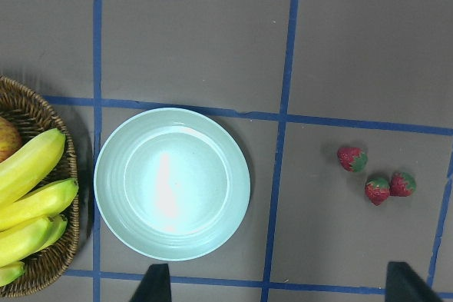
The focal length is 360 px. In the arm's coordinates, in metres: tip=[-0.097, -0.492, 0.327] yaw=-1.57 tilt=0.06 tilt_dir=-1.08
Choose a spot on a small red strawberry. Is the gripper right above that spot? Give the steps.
Small red strawberry: pixel (352, 157)
Spot straight below the gripper: (252, 169)
Error right in the picture ≈ 0.125 m
Error up in the picture ≈ 0.016 m
Picture right, in the arm's axes = (cos(yaw), sin(yaw)) = (cos(-1.57), sin(-1.57)) = (0.001, -1.000)
Picture up, in the arm's axes = (-sin(yaw), cos(yaw)) = (1.000, 0.001)
Move = error right × picture right + error up × picture up = 0.125 × (0.001, -1.000) + 0.016 × (1.000, 0.001) = (0.016, -0.125) m
New position = tip + move = (-0.097, -0.492) + (0.016, -0.125) = (-0.081, -0.617) m
Distance to move = √(0.016² + (-0.125)²) = 0.126 m
Lined up (within 0.02 m)? 0.126 ≥ 0.02, so no
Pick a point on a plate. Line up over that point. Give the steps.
Plate: pixel (173, 180)
Spot straight below the gripper: (252, 169)
Error right in the picture ≈ -0.105 m
Error up in the picture ≈ -0.012 m
Picture right, in the arm's axes = (cos(yaw), sin(yaw)) = (cos(-1.57), sin(-1.57)) = (0.001, -1.000)
Picture up, in the arm's axes = (-sin(yaw), cos(yaw)) = (1.000, 0.001)
Move = error right × picture right + error up × picture up = -0.105 × (0.001, -1.000) + (-0.012) × (1.000, 0.001) = (-0.012, 0.105) m
New position = tip + move = (-0.097, -0.492) + (-0.012, 0.105) = (-0.109, -0.387) m
Distance to move = √((-0.012)² + 0.105²) = 0.106 m
Lined up to begin with (within 0.02 m)? 0.106 ≥ 0.02, so no
